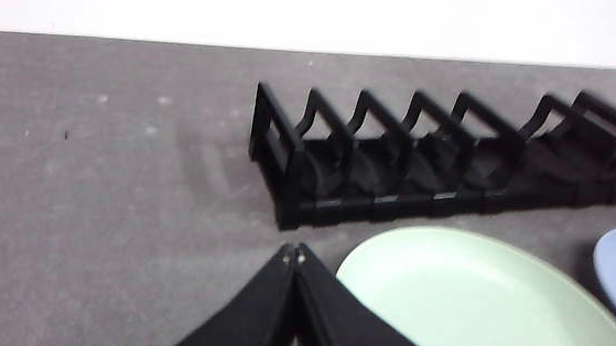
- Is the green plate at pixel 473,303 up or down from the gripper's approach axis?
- Down.
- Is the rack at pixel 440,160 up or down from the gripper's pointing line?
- Down.
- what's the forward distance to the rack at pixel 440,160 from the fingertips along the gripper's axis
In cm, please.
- 34.8 cm.
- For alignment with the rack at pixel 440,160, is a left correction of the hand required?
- Nope.
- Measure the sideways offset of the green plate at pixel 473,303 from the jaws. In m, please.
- 0.130 m right.
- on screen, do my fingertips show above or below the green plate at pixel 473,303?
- Above.
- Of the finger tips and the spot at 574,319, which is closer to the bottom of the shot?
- The spot at 574,319.
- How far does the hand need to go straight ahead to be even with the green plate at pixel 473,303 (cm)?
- 19.0 cm.
